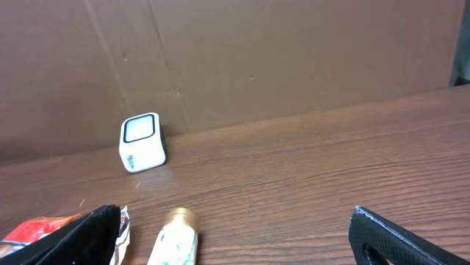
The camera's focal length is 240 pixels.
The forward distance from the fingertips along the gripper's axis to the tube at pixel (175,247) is 0.12 m.
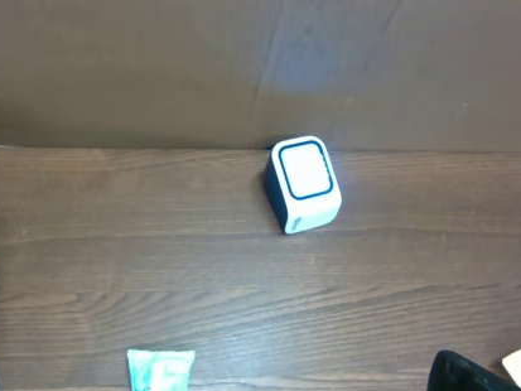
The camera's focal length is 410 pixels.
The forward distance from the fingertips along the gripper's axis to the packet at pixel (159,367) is 0.32 m.
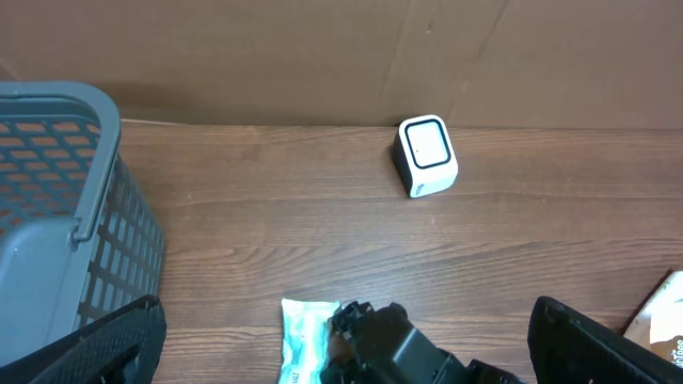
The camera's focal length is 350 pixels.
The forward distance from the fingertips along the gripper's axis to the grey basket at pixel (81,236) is 0.17 m.
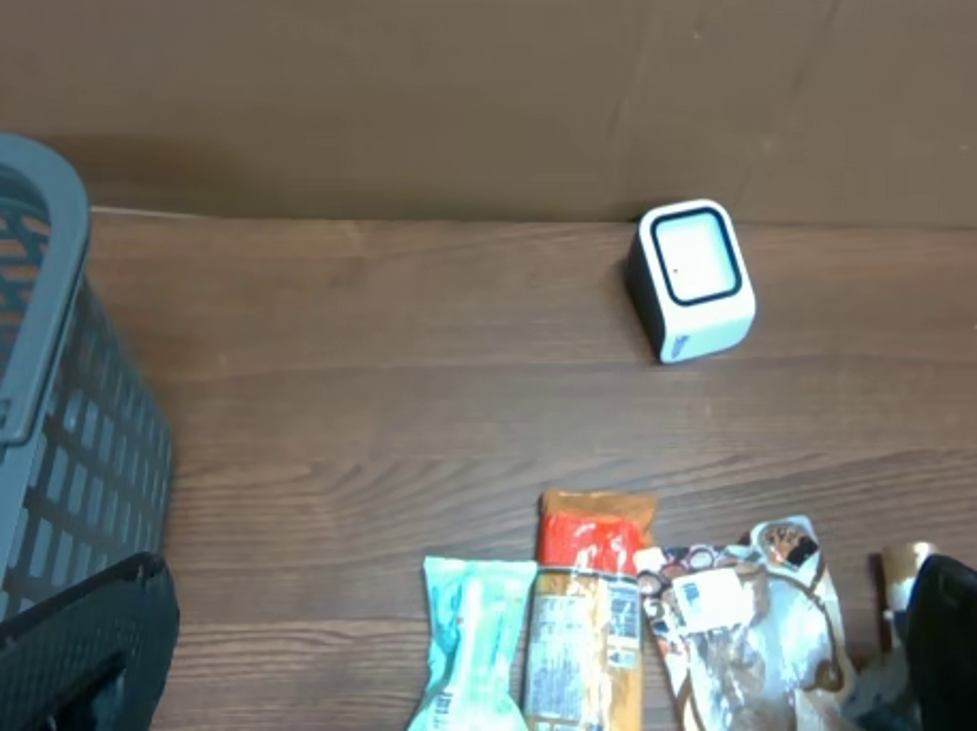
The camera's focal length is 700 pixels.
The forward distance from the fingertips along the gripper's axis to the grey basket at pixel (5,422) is 0.18 m.
